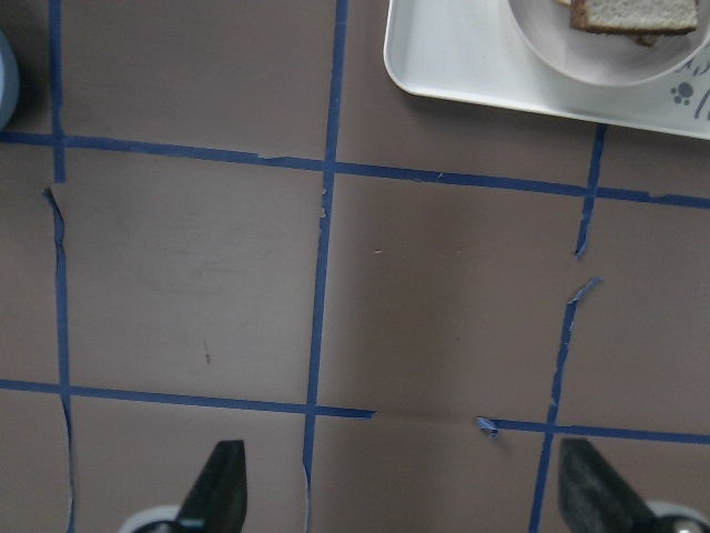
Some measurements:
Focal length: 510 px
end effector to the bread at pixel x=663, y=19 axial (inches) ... 10.2
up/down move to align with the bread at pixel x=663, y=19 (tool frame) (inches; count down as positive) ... -8.7
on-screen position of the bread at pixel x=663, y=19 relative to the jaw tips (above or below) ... above
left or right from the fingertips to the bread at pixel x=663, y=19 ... right
